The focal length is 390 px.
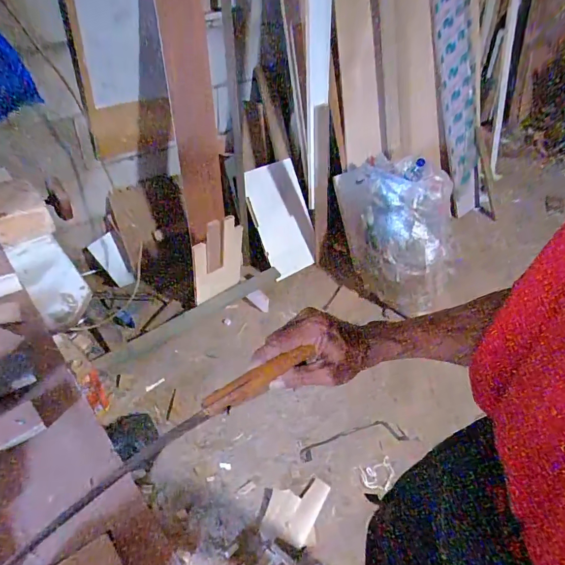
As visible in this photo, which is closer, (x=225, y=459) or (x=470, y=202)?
(x=225, y=459)

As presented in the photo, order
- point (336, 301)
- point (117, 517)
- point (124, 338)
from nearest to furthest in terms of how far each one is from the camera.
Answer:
point (117, 517)
point (124, 338)
point (336, 301)

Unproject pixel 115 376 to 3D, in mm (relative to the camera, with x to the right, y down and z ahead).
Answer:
(-603, 340, 1410)

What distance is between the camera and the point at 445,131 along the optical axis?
2.146m

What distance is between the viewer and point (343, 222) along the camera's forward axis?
1.735 meters

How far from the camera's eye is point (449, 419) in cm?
134.1

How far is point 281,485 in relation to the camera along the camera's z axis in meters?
1.211

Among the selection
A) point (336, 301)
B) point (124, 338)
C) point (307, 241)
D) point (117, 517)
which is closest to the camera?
point (117, 517)

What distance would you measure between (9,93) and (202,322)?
3.053 ft

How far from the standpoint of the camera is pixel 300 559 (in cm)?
107.4

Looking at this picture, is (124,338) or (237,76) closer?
(237,76)

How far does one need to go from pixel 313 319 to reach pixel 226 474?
3.246ft

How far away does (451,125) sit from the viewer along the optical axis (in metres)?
2.182

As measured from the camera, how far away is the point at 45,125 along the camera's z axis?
128.1 cm

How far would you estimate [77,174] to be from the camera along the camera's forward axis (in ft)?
4.924

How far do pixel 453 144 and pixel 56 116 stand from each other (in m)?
1.959

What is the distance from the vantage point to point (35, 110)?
1.214 m

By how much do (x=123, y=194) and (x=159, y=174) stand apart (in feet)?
0.708

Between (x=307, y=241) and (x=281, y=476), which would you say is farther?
(x=307, y=241)

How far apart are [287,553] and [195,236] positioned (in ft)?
4.298

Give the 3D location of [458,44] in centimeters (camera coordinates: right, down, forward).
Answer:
(96.9, -131.0, 215.2)

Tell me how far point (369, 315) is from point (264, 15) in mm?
1231

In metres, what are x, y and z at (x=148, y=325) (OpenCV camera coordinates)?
(-0.535, 0.172, 1.561)
